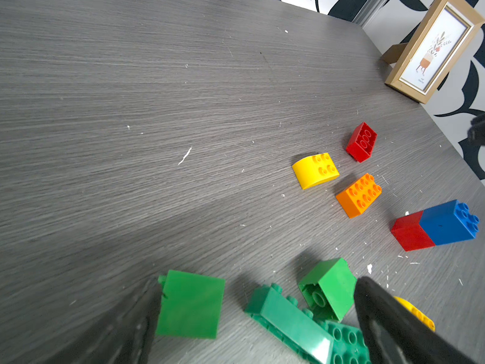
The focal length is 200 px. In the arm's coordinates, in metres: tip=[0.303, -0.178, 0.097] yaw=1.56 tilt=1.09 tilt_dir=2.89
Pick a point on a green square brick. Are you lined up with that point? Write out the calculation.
Green square brick: pixel (193, 293)
Where the gripper would land, going straight down: (222, 297)
Error right in the image ≈ -0.020 m
Error up in the image ≈ 0.002 m
Image right, in the arm's axes = (cos(yaw), sin(yaw)) = (cos(1.56), sin(1.56)) = (0.011, 1.000)
Image up, in the arm's axes = (-sin(yaw), cos(yaw)) = (-1.000, 0.011)
Move = error right × image right + error up × image up = -0.020 × (0.011, 1.000) + 0.002 × (-1.000, 0.011) = (-0.002, -0.020) m
Target = tip + move = (0.303, -0.178) + (-0.002, -0.020) = (0.301, -0.198) m
Length of the move = √((-0.002)² + (-0.020)²) = 0.02010 m
Lined up (within 0.02 m)? 0.02010 ≥ 0.02, so no
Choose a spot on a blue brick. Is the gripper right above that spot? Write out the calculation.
Blue brick: pixel (447, 223)
Where the gripper would land, going straight down: (222, 297)
Error right in the image ≈ 0.250 m
Error up in the image ≈ 0.073 m
Image right, in the arm's axes = (cos(yaw), sin(yaw)) = (cos(1.56), sin(1.56)) = (0.011, 1.000)
Image up, in the arm's axes = (-sin(yaw), cos(yaw)) = (-1.000, 0.011)
Move = error right × image right + error up × image up = 0.250 × (0.011, 1.000) + 0.073 × (-1.000, 0.011) = (-0.070, 0.251) m
Target = tip + move = (0.303, -0.178) + (-0.070, 0.251) = (0.233, 0.073) m
Length of the move = √((-0.070)² + 0.251²) = 0.261 m
Lined up (within 0.02 m)? 0.261 ≥ 0.02, so no
